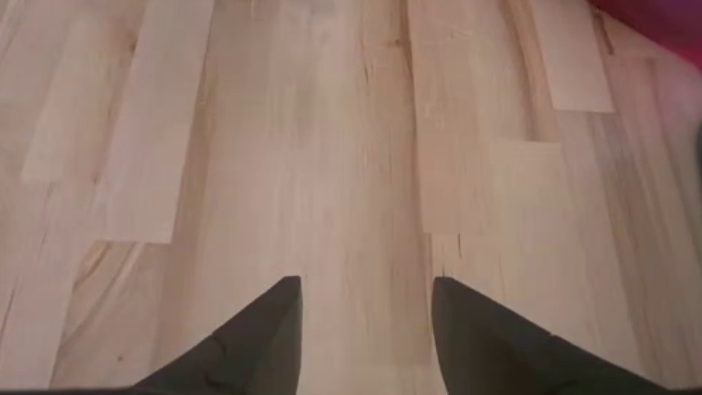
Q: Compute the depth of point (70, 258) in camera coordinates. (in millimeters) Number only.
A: 235
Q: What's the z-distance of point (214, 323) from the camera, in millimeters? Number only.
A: 228
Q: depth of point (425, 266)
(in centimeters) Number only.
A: 25.2
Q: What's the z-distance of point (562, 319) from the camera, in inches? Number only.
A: 9.7
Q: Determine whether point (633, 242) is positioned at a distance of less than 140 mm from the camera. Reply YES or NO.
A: NO
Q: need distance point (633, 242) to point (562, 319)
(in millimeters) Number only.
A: 68
